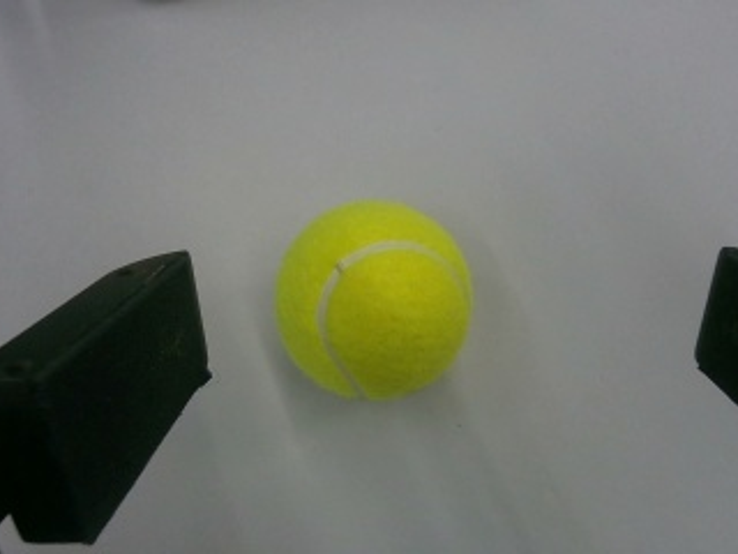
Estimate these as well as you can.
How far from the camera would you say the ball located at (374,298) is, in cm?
Around 14.2 cm.
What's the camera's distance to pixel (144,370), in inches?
Roughly 3.0 in from the viewpoint.
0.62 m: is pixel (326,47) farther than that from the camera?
no
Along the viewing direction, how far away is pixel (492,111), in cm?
Looks like 24.6 cm.
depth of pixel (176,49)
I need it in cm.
It's roughly 26.4 cm from the lens.
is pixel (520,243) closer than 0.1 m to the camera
no
